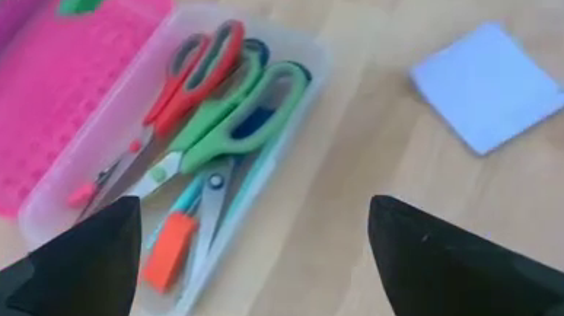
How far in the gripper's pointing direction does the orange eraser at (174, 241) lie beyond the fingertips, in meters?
0.16
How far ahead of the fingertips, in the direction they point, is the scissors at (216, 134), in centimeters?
20
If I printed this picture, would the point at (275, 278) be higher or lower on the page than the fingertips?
Lower
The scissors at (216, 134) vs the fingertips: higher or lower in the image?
Higher
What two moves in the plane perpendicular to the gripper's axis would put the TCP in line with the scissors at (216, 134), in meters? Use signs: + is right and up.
[-0.01, -0.05]
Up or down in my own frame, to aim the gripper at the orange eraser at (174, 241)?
down
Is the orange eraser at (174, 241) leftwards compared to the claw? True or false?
True
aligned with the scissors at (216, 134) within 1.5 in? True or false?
False
